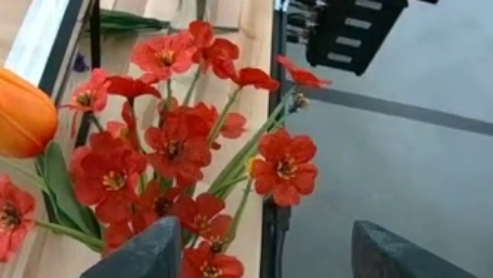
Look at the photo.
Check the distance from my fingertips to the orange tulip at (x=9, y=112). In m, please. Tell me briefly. Looks like 0.135 m.
